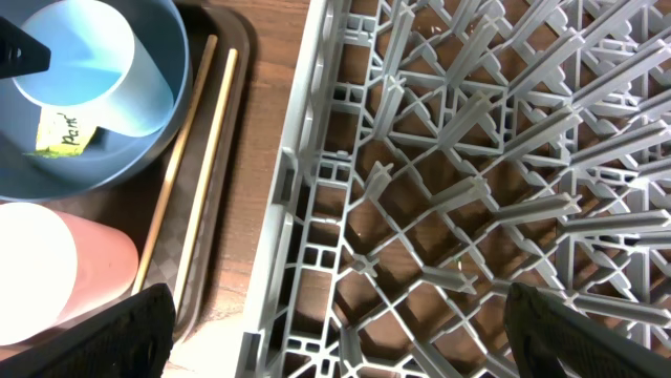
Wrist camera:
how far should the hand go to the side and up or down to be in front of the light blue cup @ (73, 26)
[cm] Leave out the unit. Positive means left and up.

(17.4, 7.5)

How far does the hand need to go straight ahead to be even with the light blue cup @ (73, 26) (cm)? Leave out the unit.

17.6

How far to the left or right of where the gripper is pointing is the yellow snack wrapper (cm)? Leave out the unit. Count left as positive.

21.9

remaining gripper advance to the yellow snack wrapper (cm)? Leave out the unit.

19.7

